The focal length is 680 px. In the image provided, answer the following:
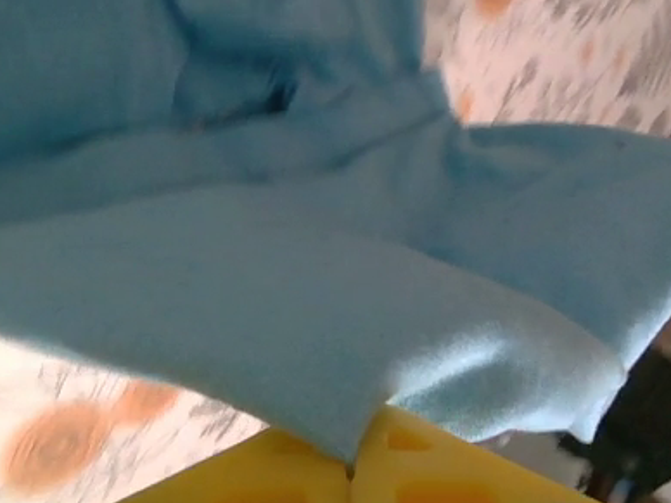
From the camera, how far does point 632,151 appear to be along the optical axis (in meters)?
0.23

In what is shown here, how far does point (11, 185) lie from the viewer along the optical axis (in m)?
0.18

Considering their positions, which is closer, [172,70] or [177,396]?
[172,70]

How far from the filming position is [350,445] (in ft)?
0.26

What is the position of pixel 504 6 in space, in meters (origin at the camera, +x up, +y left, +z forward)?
(0.130, -0.090, 0.347)

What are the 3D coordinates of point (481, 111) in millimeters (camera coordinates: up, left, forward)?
(79, -83, 376)

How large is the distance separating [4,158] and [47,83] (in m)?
0.02

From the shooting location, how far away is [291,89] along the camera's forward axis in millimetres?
248

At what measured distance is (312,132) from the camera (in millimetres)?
251

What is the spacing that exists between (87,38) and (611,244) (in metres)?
0.16

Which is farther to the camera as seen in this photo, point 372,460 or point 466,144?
point 466,144

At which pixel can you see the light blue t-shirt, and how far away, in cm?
(121, 37), 19.5 cm

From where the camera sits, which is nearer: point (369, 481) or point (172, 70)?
point (369, 481)

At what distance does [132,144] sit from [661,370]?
410 mm

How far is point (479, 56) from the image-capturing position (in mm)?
351

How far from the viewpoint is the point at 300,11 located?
234mm

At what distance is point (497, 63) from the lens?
365 millimetres

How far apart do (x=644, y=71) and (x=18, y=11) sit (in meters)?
0.49
